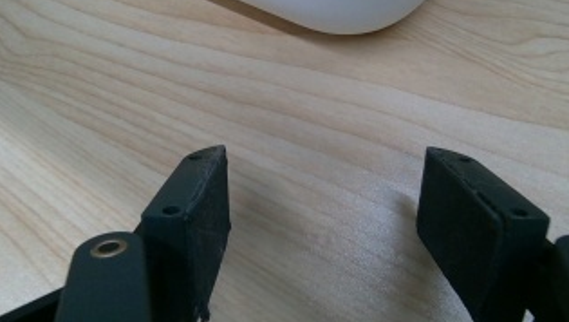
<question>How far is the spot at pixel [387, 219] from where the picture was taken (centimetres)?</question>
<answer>10.8</answer>
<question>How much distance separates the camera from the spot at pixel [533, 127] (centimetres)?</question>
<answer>11.9</answer>
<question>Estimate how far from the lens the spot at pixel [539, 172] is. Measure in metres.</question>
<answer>0.112</answer>
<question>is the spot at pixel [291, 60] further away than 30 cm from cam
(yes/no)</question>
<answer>no</answer>
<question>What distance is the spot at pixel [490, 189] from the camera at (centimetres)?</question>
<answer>7.2</answer>
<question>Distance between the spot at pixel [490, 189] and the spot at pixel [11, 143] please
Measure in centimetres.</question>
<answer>13.6</answer>
